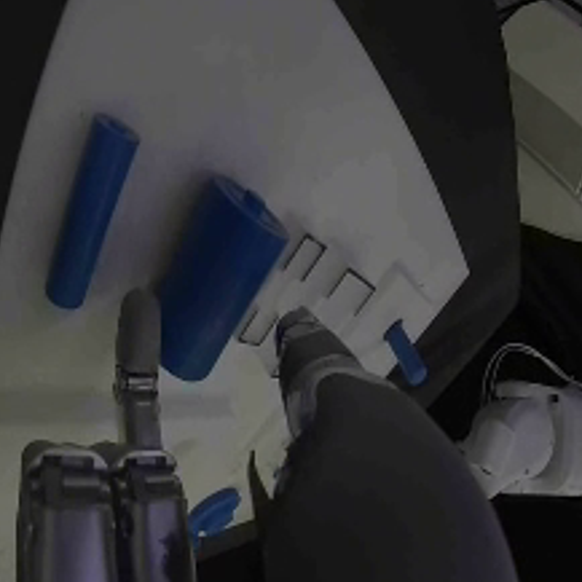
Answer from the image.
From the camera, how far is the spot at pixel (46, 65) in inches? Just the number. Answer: 3.1
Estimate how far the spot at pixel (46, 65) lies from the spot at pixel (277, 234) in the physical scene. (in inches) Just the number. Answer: 3.2
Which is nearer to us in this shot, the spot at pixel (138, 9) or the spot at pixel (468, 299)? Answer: spot at pixel (138, 9)
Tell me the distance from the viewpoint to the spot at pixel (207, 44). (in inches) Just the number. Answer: 4.1
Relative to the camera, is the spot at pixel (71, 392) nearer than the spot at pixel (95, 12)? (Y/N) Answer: N
